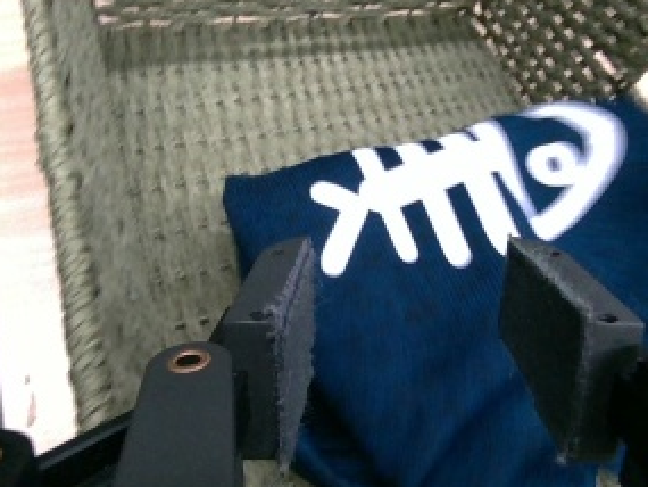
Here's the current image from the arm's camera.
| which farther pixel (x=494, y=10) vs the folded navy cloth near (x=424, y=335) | pixel (x=494, y=10) |
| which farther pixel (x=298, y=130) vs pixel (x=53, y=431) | pixel (x=298, y=130) |
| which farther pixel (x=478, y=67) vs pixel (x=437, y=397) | pixel (x=478, y=67) |
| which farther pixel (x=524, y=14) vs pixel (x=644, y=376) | pixel (x=524, y=14) |
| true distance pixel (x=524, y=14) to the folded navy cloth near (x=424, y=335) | 9.3 in |
